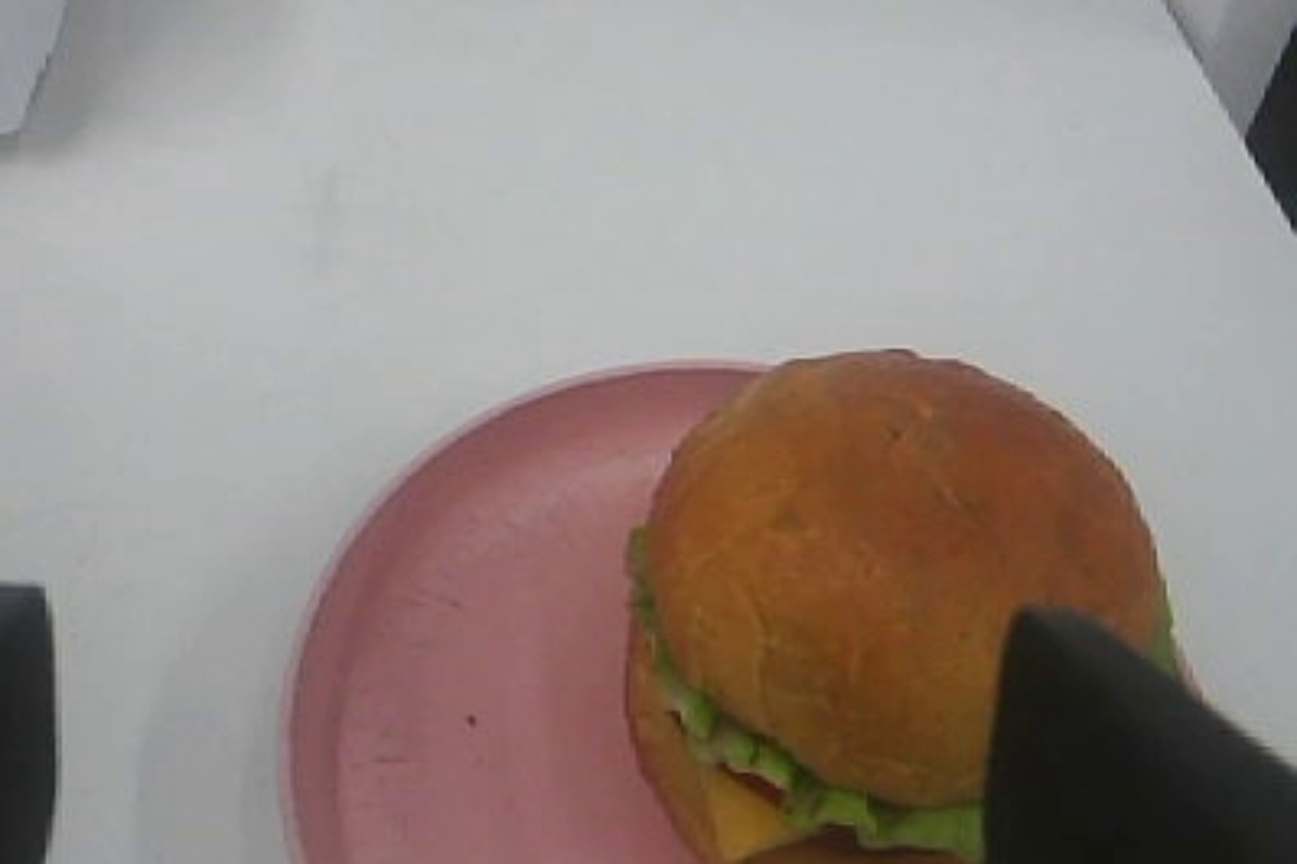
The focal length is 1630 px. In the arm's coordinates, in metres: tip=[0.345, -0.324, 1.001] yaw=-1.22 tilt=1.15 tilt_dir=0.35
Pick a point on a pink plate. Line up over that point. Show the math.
Pink plate: pixel (474, 803)
Going straight down, the gripper lands: below the image
Error right in the image ≈ -0.006 m
Error up in the image ≈ 0.116 m
Image right, in the arm's axes = (cos(yaw), sin(yaw)) = (cos(-1.22), sin(-1.22)) = (0.344, -0.939)
Image up, in the arm's axes = (-sin(yaw), cos(yaw)) = (0.939, 0.344)
Move = error right * image right + error up * image up = -0.006 * (0.344, -0.939) + 0.116 * (0.939, 0.344) = (0.107, 0.046) m
Goal = tip + move = (0.345, -0.324) + (0.107, 0.046) = (0.452, -0.278) m
Distance to move = sqrt(0.107^2 + 0.046^2) = 0.116 m
Lined up to begin with (within 0.02 m)? 0.116 >= 0.02, so no
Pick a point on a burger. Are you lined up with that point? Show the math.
Burger: pixel (884, 611)
Going straight down, the gripper lands: below the image
Error right in the image ≈ 0.069 m
Error up in the image ≈ 0.107 m
Image right, in the arm's axes = (cos(yaw), sin(yaw)) = (cos(-1.22), sin(-1.22)) = (0.344, -0.939)
Image up, in the arm's axes = (-sin(yaw), cos(yaw)) = (0.939, 0.344)
Move = error right * image right + error up * image up = 0.069 * (0.344, -0.939) + 0.107 * (0.939, 0.344) = (0.124, -0.028) m
Goal = tip + move = (0.345, -0.324) + (0.124, -0.028) = (0.469, -0.352) m
Distance to move = sqrt(0.124^2 + (-0.028)^2) = 0.127 m
Lined up (within 0.02 m)? 0.127 >= 0.02, so no
